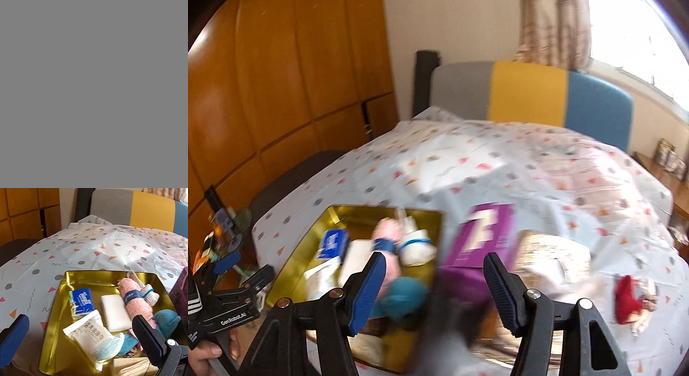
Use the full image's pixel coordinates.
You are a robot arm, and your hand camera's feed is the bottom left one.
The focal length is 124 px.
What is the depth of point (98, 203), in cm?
97.1
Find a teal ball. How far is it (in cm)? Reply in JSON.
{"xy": [166, 321], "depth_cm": 18.9}
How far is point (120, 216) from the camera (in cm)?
91.9
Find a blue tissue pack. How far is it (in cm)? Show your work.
Pixel: (81, 304)
Edge pixels: (71, 305), (92, 300)
Span in pixels = sqrt((92 - 71)^2 + (305 - 300)^2) = 22 px
Actual span: about 5.0 cm
Distance from the camera = focal length * actual span / span in pixels = 124 * 5.0 / 22 = 28.2 cm
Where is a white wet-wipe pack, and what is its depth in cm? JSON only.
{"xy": [91, 337], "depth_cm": 20.8}
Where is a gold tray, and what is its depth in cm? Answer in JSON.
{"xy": [51, 339], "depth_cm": 22.5}
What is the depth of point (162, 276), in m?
0.41
